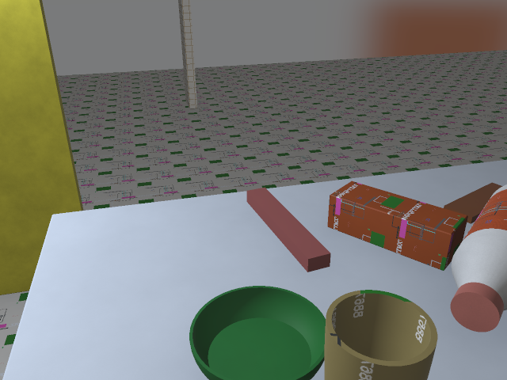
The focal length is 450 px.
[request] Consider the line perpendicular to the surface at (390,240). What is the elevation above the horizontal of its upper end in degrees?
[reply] 0
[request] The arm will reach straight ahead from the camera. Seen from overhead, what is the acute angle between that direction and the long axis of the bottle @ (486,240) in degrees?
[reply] 38
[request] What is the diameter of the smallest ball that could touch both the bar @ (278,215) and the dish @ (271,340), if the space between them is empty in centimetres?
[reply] 6.2
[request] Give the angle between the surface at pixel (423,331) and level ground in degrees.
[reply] 89
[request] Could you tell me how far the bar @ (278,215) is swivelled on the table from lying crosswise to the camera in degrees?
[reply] 68
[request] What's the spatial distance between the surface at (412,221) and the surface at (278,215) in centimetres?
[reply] 12.7
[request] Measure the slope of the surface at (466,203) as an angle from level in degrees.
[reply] 0
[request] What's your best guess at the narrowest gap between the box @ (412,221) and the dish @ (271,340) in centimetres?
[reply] 13.2
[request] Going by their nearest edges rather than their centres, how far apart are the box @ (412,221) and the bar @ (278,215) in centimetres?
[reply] 3.2
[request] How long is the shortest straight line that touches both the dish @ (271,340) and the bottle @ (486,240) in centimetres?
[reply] 8.7
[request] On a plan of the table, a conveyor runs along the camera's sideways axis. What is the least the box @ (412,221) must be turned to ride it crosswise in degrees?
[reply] 49
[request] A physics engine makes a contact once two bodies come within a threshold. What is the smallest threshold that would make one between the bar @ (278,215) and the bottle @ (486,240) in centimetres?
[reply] 9.5
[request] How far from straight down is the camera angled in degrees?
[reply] 64
